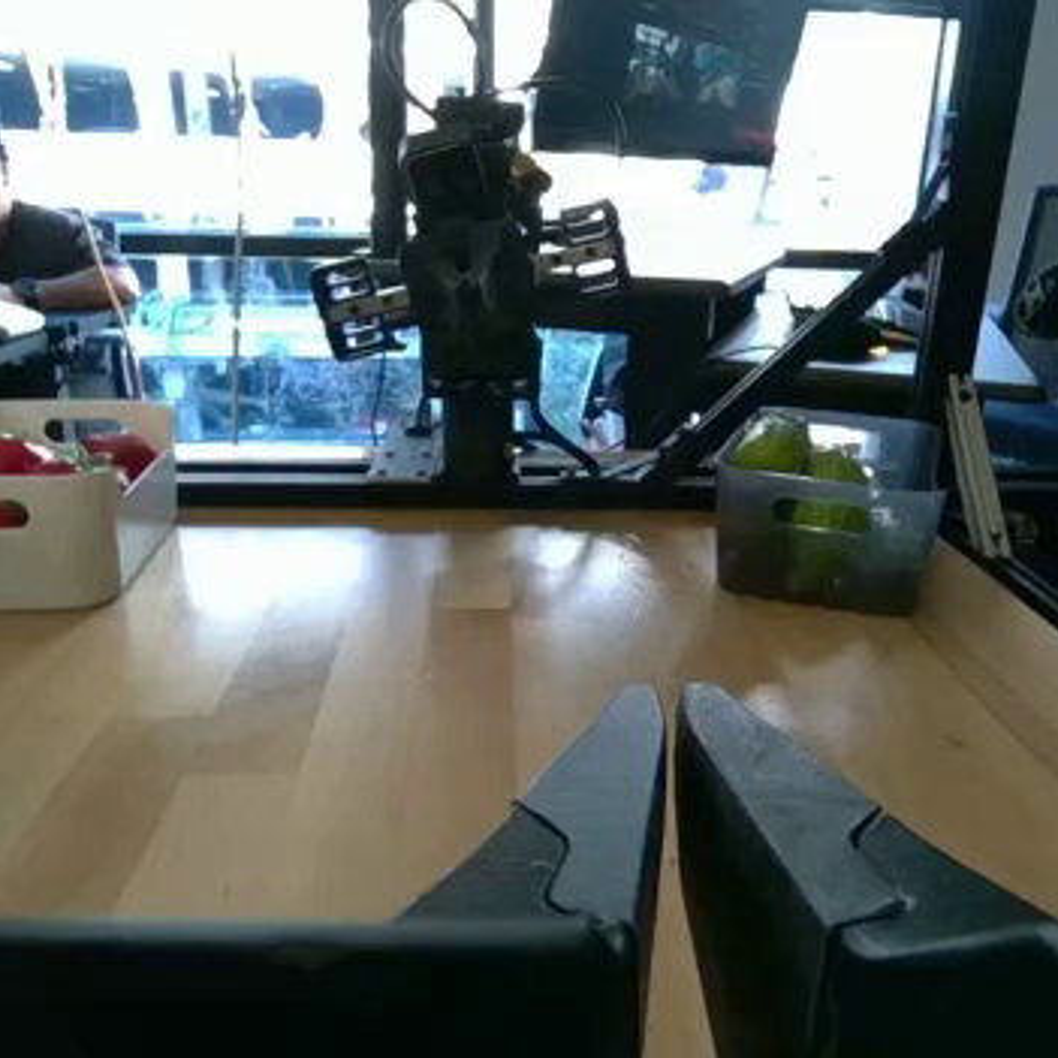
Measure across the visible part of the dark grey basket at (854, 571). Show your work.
Physical size ≈ 13.2 cm
Opposite edges: (718, 498), (939, 522)
Size in pixels = √((939 − 718)² + (522 − 498)²) = 222 px
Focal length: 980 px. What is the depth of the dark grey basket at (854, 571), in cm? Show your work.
Depth = focal length × physical size / size in pixels = 980 × 13.2 / 222 = 58.3 cm
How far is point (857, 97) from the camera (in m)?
3.424
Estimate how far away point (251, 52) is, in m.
3.185
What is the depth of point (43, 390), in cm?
216.9
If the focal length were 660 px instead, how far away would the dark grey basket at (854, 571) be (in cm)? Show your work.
Depth = focal length × physical size / size in pixels = 660 × 13.2 / 222 = 39.2 cm
